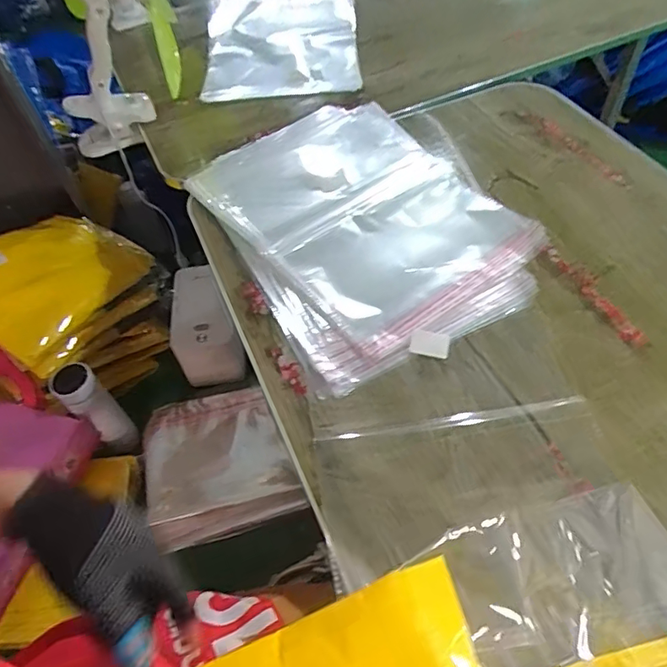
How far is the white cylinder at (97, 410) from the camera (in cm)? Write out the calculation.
Edge pixels: (60, 369), (138, 447)
Physical span ≈ 19.4 cm
Span in pixels = sqrt((138 - 60)^2 + (447 - 369)^2) = 110 px
Focal length ≈ 520 px
Distance from the camera = focal length * physical span / span in pixels = 520 * 19.4 / 110 = 91.7 cm
